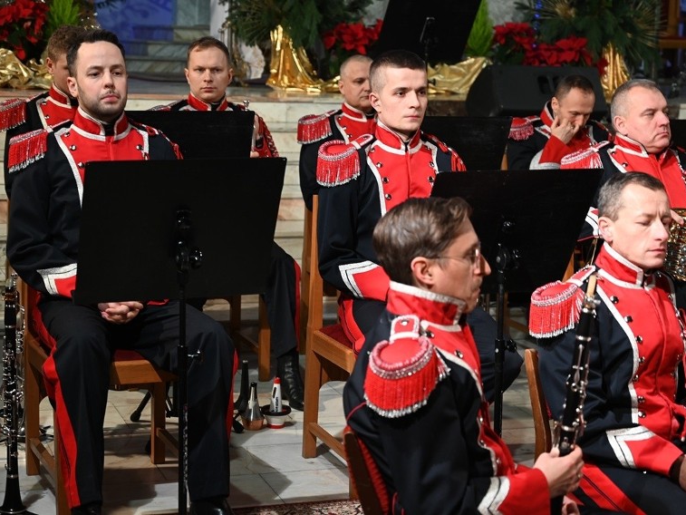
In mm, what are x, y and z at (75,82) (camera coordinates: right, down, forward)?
(-898, -586, 7906)

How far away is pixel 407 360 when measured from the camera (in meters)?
4.36

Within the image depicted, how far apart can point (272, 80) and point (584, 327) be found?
35.6 feet

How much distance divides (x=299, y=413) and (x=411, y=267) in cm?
500

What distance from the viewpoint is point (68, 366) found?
698 centimetres

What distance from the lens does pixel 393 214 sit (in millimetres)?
4625

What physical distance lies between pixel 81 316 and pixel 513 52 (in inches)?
373

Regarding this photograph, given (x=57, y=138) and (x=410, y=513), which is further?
(x=57, y=138)

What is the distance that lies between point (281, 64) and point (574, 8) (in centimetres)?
224

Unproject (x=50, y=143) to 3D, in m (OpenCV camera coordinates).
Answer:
(-0.98, -0.38, 7.86)

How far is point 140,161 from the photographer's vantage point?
6280mm

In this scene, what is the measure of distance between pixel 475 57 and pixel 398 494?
12254 mm

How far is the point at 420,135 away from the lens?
8.71m

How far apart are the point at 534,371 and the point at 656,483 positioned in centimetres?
43

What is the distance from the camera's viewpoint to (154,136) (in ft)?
26.9

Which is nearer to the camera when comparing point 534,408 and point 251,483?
point 534,408

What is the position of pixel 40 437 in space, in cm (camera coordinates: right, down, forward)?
(-108, 64, 838)

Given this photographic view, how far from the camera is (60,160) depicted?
25.6 feet

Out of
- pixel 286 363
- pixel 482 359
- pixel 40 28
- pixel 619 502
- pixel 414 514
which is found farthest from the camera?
pixel 40 28

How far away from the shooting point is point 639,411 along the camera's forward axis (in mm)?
5946

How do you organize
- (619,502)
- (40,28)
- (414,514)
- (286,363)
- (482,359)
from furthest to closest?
(40,28) → (286,363) → (482,359) → (619,502) → (414,514)

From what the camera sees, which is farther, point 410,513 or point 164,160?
point 164,160

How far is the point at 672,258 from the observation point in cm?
797
